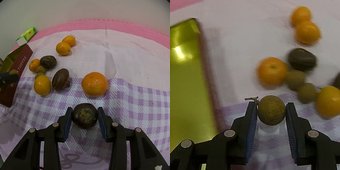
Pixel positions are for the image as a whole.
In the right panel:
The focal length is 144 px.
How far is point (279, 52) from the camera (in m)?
0.216
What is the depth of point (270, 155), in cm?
15.0
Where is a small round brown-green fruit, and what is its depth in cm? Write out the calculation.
Position in the image: (271, 114)
Opposite edges: (271, 95), (271, 126)
Size in the image = 126 - 95 = 31 px
Actual size ≈ 2.6 cm
Distance = focal length * actual size / size in the image = 144 * 2.6 / 31 = 12.1 cm
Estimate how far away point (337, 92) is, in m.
0.158
